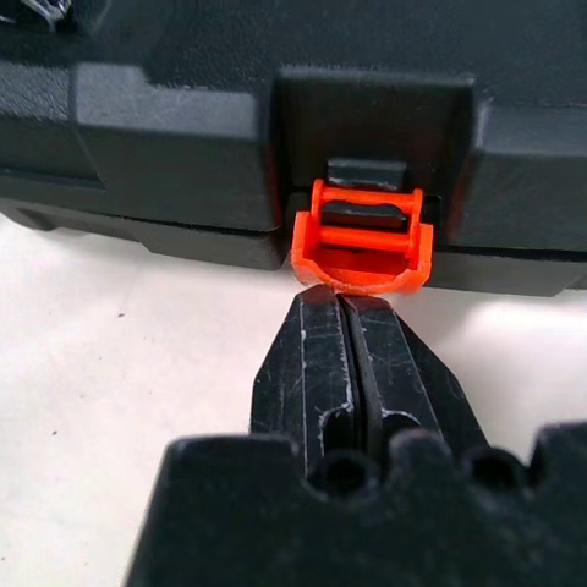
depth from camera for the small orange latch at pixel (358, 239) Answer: The small orange latch at pixel (358, 239) lies at roughly 4.1 in from the camera.
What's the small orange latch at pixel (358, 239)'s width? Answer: The width of the small orange latch at pixel (358, 239) is 1.2 in.
